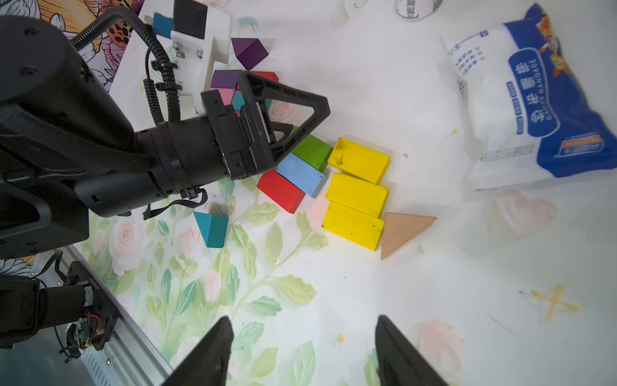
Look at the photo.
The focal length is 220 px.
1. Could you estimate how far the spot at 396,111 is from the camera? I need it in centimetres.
23.9 centimetres
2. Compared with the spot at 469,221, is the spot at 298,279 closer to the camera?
no
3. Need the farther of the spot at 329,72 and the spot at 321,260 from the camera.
the spot at 329,72
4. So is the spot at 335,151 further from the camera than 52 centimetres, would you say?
no
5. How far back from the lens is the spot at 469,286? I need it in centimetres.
18.8 centimetres
